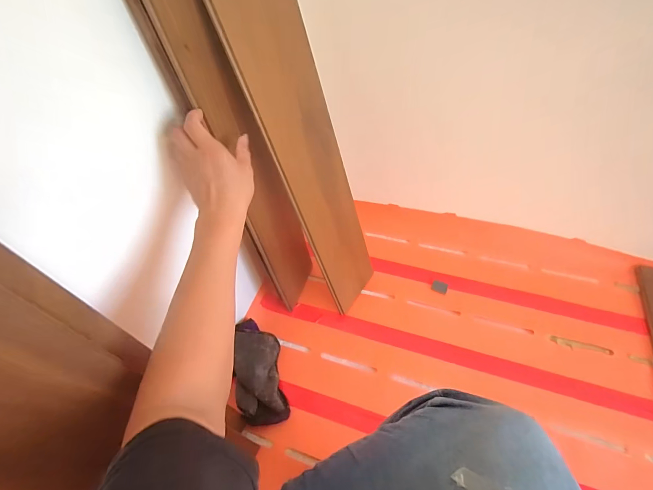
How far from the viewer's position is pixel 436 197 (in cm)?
99.4

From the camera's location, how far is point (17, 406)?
27.1cm

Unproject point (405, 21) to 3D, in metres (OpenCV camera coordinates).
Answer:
(0.190, -0.538, 0.797)

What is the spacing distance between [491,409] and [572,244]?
807 mm

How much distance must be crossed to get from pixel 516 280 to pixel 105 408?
998 millimetres

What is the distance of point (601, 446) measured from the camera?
66.1 cm

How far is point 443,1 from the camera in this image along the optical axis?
0.74 metres

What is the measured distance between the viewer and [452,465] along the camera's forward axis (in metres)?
0.26

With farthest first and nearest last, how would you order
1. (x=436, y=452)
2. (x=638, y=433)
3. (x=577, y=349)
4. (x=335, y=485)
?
(x=577, y=349)
(x=638, y=433)
(x=335, y=485)
(x=436, y=452)

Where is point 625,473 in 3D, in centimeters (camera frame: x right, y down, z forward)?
(57.8, 44.2, 64.0)

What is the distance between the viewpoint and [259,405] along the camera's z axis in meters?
0.71

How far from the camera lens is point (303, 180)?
0.61 meters

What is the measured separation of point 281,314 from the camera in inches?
34.39

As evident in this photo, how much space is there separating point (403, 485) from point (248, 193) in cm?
36.7

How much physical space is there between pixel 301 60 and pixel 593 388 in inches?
35.98

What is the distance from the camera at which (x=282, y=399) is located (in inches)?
28.72

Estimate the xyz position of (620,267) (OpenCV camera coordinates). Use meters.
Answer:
(0.789, 0.062, 0.891)

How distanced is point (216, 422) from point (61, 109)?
1.417ft

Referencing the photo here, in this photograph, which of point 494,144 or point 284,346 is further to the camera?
point 494,144

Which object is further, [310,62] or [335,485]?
[310,62]

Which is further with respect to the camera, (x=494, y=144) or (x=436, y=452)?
(x=494, y=144)

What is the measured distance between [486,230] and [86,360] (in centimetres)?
92.4

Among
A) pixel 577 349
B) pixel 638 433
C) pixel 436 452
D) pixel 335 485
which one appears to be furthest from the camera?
pixel 577 349
